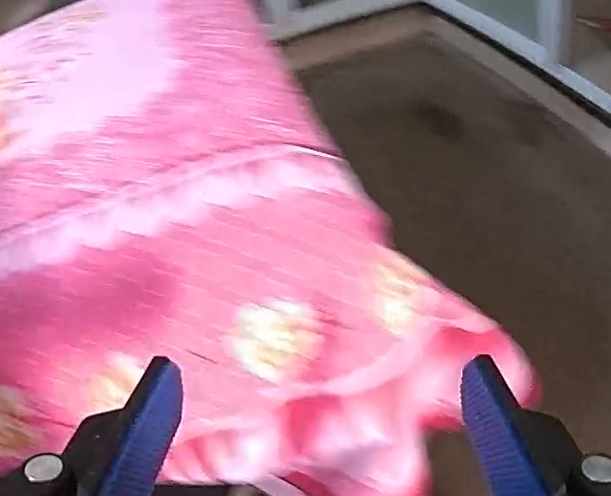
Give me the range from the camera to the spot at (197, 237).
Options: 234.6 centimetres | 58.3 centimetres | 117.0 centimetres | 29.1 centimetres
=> 29.1 centimetres
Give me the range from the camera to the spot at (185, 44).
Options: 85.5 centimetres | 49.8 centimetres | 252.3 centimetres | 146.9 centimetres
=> 49.8 centimetres
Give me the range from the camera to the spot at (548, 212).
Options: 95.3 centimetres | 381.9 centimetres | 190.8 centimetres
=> 95.3 centimetres
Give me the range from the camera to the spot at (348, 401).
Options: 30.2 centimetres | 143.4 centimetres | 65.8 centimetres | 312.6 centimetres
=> 30.2 centimetres
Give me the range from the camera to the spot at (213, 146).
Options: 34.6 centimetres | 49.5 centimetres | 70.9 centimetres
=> 34.6 centimetres
